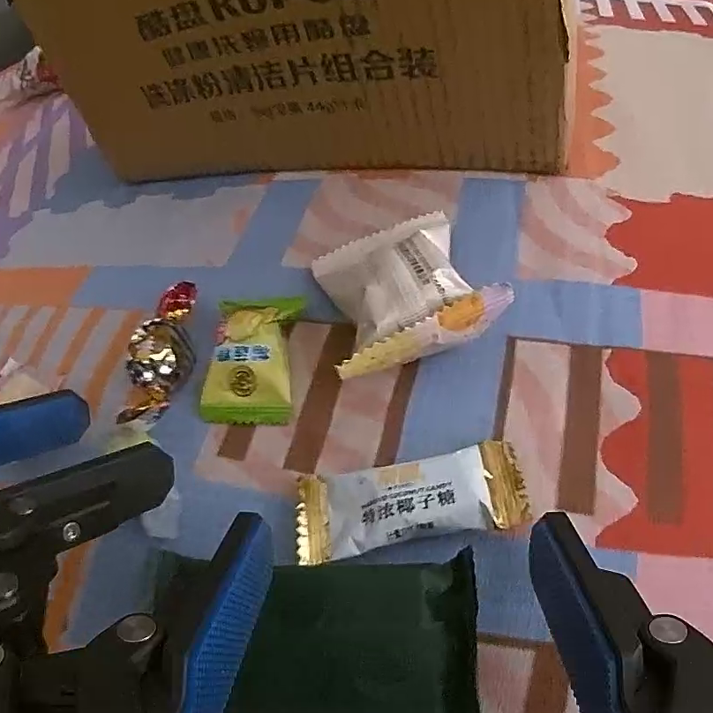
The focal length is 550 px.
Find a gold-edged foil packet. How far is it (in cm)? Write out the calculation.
Position in the image: (346, 514)
Endpoints: (296, 522), (523, 479)
Size in the image = sqrt((523 - 296)^2 + (522 - 479)^2) = 231 px
True size ≈ 5.8 cm
Depth = focal length * true size / size in the image = 550 * 5.8 / 231 = 13.8 cm
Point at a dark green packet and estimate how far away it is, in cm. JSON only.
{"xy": [360, 657], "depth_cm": 11.0}
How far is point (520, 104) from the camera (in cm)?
17.4
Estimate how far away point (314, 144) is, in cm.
21.3
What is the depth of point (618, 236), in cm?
17.8
